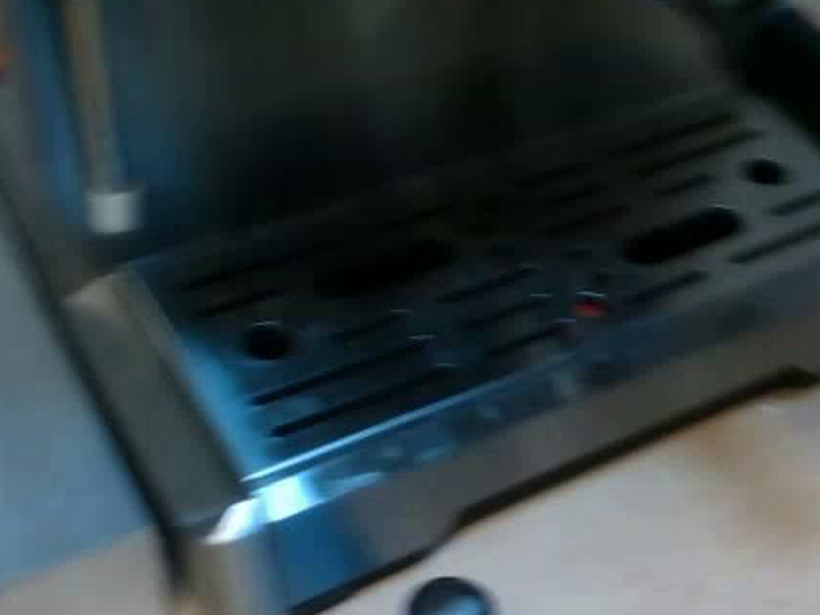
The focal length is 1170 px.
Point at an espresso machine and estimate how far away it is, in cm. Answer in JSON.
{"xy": [395, 231], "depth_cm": 44.4}
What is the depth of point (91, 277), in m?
0.418
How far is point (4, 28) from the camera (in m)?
0.369
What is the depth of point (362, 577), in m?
0.386
